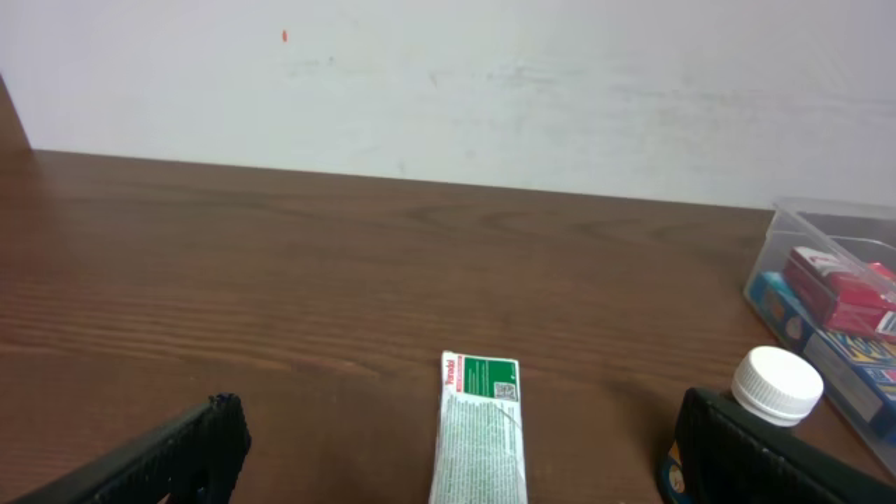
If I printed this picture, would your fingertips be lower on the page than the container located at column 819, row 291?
Yes.
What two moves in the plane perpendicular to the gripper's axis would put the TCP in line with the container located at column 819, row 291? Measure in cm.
The sideways and vertical offset from the gripper's axis to the container located at column 819, row 291 is 28.5 centimeters right and 10.8 centimeters down.
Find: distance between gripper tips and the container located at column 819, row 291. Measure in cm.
Approximately 38.2 centimeters.
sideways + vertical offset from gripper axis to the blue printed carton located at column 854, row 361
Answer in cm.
It's 27.7 centimeters right and 13.1 centimeters down in the gripper's frame.
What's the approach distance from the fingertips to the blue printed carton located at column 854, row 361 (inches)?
It's 6.9 inches.
